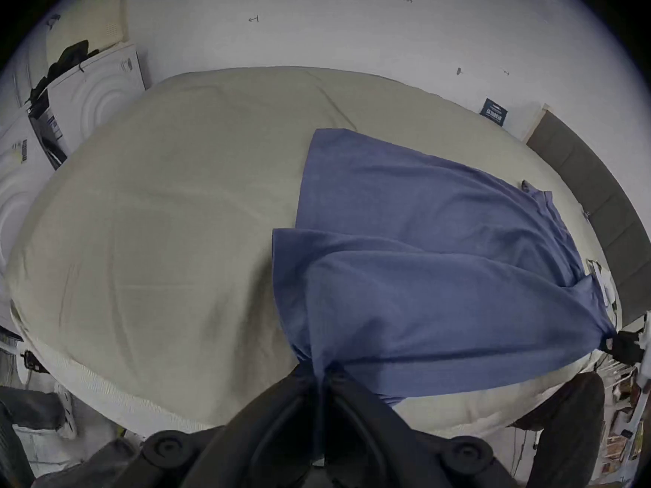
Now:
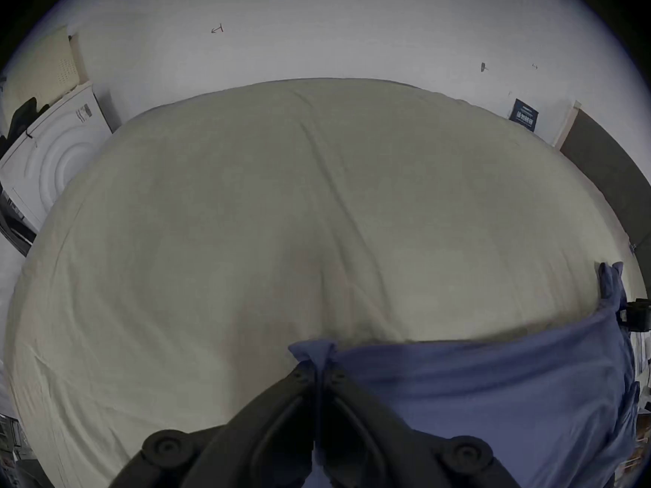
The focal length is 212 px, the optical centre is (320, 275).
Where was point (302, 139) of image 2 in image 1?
[321, 94]
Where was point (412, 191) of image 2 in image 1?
[375, 116]
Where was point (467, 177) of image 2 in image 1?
[409, 118]
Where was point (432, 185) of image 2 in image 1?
[386, 116]
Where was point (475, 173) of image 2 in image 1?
[416, 118]
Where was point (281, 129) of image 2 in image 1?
[308, 89]
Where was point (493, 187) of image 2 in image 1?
[426, 124]
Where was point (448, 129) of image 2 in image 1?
[409, 103]
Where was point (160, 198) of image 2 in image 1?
[239, 105]
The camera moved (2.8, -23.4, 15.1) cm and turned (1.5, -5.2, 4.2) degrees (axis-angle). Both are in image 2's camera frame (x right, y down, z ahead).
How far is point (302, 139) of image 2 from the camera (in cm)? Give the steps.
Same point in image 1: (321, 94)
Lens distortion: too large to triangulate
Depth by eye ≈ 22.3 cm
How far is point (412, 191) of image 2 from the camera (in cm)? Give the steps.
Same point in image 1: (375, 116)
Lens distortion: too large to triangulate
Depth by eye ≈ 17.9 cm
